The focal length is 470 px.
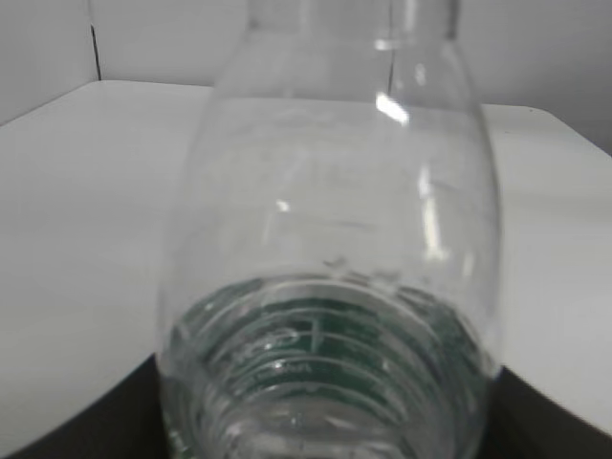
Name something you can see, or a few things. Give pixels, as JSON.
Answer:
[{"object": "clear bottle", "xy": [335, 249]}]

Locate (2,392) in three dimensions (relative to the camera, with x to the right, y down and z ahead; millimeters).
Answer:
(-124, 73, 194)

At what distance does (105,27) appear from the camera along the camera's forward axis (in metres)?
0.618

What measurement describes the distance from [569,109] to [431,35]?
206mm

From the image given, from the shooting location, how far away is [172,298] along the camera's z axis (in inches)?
9.82

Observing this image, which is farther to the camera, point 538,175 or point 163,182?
point 538,175

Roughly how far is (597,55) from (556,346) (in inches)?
19.77

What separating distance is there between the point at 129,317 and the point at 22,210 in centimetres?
14.7

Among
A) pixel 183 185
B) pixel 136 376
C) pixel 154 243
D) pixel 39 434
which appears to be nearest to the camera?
pixel 136 376

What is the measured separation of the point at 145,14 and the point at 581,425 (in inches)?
25.80

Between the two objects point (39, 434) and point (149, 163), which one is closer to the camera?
point (39, 434)

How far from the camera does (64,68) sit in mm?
566

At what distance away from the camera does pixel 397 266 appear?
0.289 m

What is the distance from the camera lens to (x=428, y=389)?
11.1 cm

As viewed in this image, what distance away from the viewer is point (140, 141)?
0.448 m

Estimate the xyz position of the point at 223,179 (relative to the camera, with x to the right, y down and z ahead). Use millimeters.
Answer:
(-65, -27, 368)

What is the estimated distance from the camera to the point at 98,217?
32.0cm

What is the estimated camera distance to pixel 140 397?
82 millimetres
